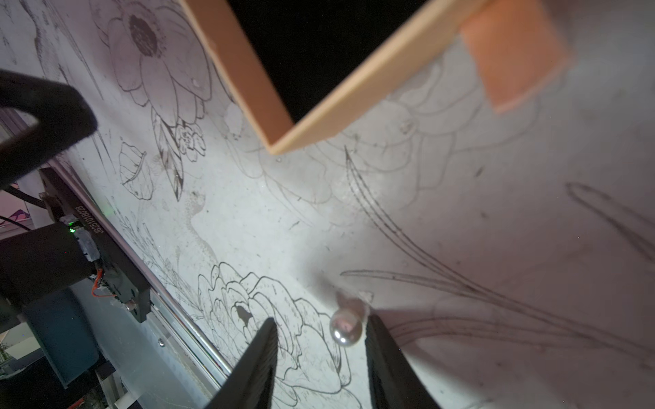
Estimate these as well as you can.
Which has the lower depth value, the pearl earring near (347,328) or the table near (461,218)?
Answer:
The table is nearer.
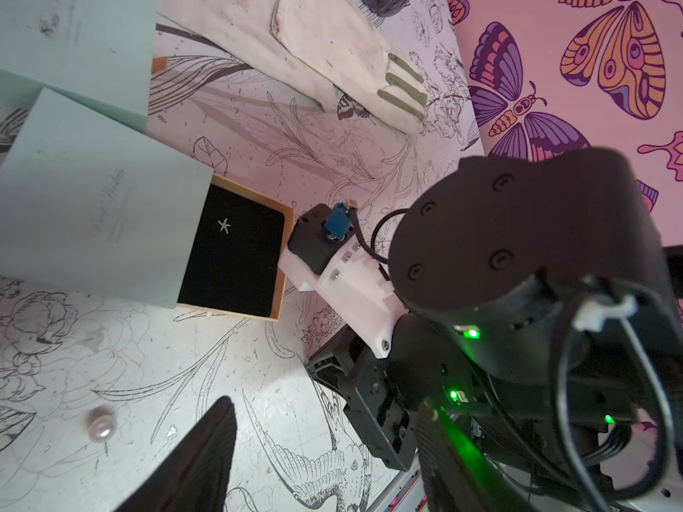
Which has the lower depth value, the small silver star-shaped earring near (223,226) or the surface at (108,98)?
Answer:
The surface at (108,98) is nearer.
